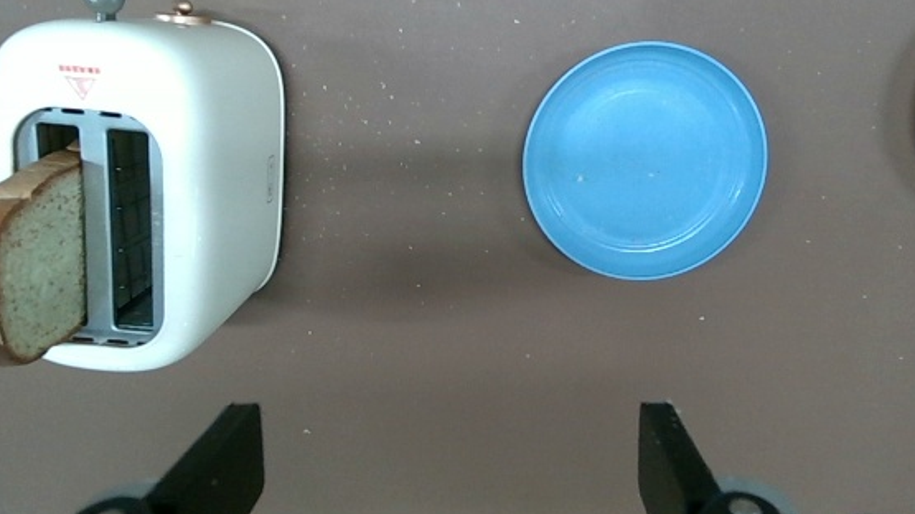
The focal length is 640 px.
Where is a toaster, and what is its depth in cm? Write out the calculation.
Location: (167, 98)
Endpoints: (136, 20), (136, 369)
Span in pixels = 369 - 20 = 349 px
Real span ≈ 21.8 cm
Distance from the camera = focal length * real span / span in pixels = 640 * 21.8 / 349 = 40.0 cm
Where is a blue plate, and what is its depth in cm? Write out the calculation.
Location: (647, 142)
Endpoints: (534, 215), (755, 105)
Span in pixels = sqrt((755 - 534)^2 + (215 - 105)^2) = 247 px
Real span ≈ 20.0 cm
Distance from the camera = focal length * real span / span in pixels = 640 * 20.0 / 247 = 51.8 cm
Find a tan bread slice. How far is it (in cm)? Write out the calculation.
Location: (20, 234)
Endpoints: (23, 168), (23, 363)
Span in pixels = 363 - 168 = 195 px
Real span ≈ 10.7 cm
Distance from the camera = focal length * real span / span in pixels = 640 * 10.7 / 195 = 35.1 cm
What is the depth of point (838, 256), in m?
0.56
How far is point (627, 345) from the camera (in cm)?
58.0
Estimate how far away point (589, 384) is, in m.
0.59
